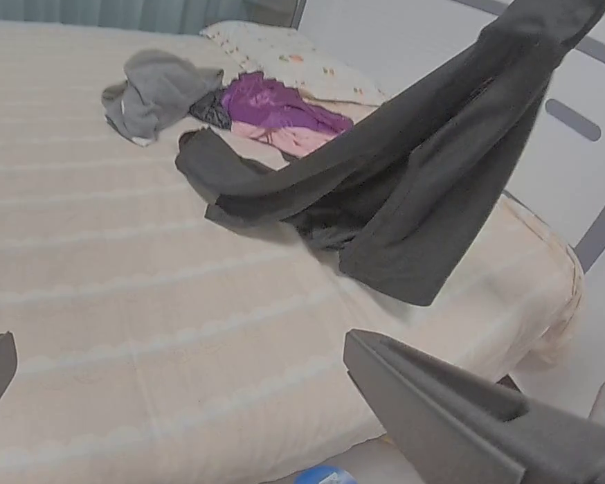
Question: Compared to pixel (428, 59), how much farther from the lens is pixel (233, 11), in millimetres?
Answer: about 594 mm

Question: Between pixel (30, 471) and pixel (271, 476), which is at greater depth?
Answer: pixel (271, 476)

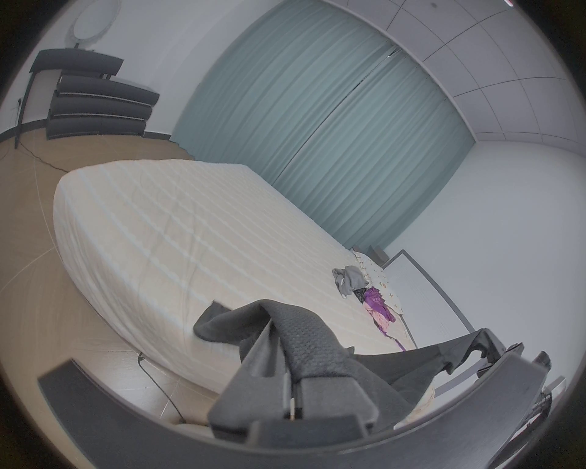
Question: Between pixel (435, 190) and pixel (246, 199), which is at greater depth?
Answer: pixel (435, 190)

